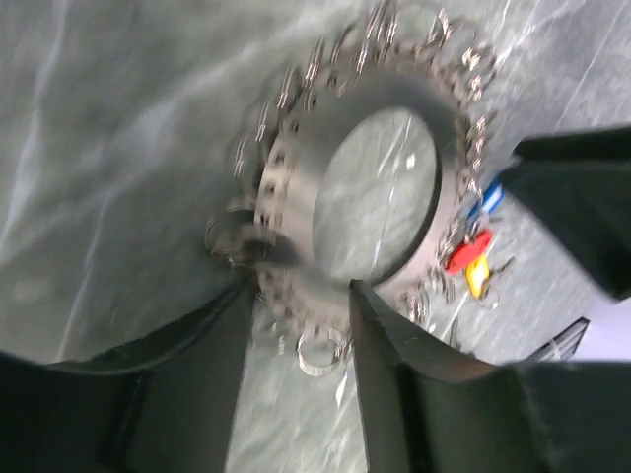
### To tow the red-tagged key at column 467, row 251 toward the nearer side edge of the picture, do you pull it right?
yes

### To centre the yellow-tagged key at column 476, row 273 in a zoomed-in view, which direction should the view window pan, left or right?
right

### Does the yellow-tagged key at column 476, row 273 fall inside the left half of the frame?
no

